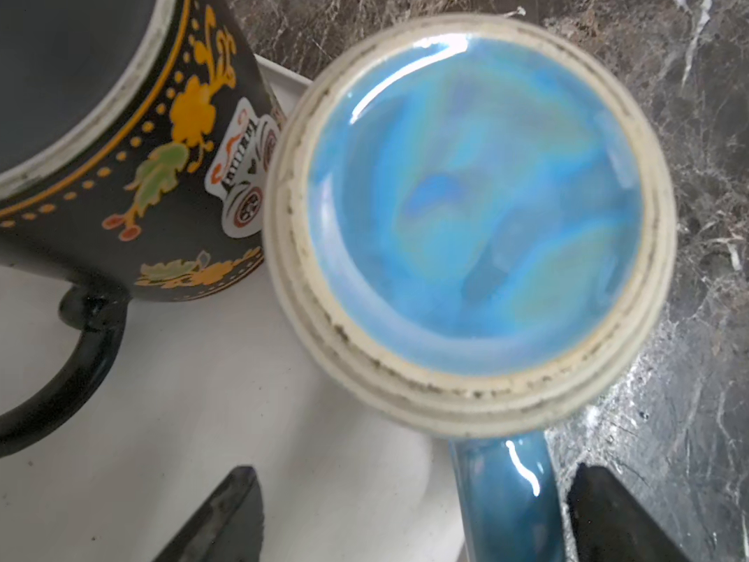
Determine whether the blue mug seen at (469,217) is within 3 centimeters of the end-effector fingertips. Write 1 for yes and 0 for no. 0
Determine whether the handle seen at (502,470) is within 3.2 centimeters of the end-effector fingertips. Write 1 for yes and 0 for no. 1
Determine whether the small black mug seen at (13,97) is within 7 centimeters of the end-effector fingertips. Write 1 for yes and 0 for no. 0
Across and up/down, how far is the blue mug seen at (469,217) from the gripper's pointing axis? 1.1 centimeters to the right; 4.8 centimeters up
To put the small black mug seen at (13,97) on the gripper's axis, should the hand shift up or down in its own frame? up
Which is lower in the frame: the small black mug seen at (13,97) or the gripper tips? the gripper tips
